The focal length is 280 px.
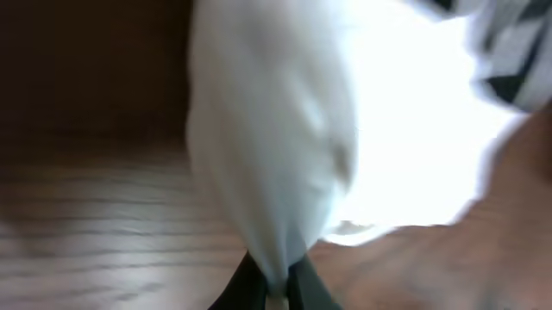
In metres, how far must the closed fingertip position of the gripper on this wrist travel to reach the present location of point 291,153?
0.059

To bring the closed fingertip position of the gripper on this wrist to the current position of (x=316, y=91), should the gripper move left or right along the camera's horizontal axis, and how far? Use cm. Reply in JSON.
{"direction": "right", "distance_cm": 2.1}

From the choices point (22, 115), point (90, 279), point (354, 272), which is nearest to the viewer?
point (22, 115)

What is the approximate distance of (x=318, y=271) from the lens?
0.194 meters

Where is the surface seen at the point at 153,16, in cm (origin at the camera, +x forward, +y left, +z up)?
(10.2, 4.6, 5.1)

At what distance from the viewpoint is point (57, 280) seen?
10.6 centimetres

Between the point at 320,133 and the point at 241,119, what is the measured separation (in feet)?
0.157

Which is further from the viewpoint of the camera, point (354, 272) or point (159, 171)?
point (354, 272)

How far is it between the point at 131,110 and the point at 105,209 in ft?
0.132

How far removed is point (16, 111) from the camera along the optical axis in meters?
0.088

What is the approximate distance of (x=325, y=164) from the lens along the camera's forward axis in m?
0.157

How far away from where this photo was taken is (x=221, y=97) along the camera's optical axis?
0.122 m

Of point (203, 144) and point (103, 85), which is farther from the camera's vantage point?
point (203, 144)

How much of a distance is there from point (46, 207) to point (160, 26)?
7.7cm

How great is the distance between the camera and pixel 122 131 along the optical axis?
10.6 cm

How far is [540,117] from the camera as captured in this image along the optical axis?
396 mm

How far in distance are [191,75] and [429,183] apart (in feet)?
0.730

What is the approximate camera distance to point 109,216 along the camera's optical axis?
4.35 inches

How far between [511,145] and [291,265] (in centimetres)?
41.4

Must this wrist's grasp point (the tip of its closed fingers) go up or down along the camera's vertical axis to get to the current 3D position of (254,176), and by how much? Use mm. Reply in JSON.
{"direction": "up", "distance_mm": 25}

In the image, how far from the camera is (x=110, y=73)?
9.9cm

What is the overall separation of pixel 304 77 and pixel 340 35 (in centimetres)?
3.3

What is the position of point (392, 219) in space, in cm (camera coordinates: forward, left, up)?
(22.5, -9.2, -5.1)

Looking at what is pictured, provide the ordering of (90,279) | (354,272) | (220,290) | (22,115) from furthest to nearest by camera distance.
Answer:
(354,272) > (220,290) > (90,279) > (22,115)

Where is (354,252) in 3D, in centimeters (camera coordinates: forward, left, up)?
(21.4, -5.9, -7.4)

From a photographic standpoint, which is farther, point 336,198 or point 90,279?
point 336,198

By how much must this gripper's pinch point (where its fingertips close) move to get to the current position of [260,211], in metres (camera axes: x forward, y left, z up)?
(0.004, 0.006, 0.014)
